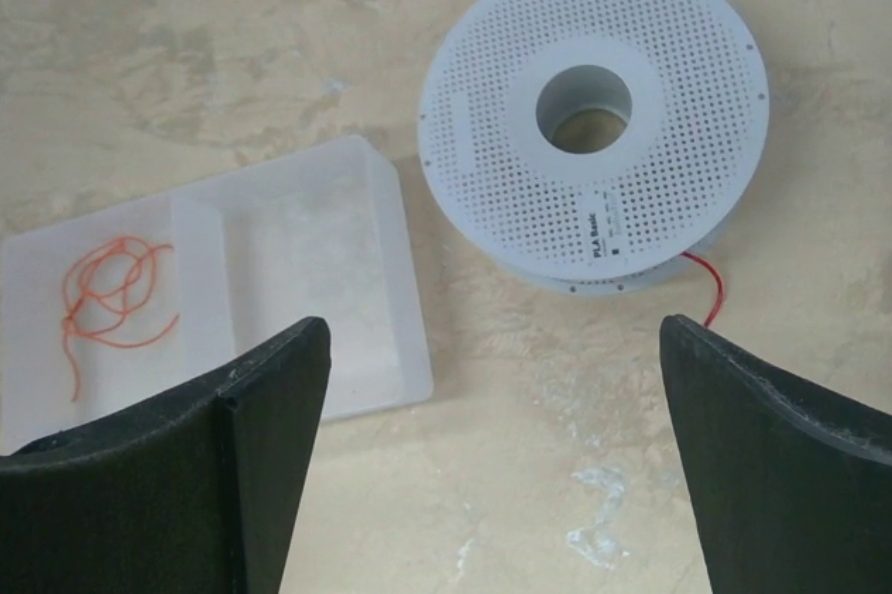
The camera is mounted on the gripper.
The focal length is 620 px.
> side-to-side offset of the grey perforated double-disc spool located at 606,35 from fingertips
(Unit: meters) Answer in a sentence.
Laterally, the grey perforated double-disc spool located at 606,35 lies away from the gripper tips by 0.063 meters to the right.
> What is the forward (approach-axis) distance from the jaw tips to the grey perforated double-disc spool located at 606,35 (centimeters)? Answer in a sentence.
Depth-wise, along the approach, the grey perforated double-disc spool located at 606,35 lies in front of the fingers by 24.3 centimeters.
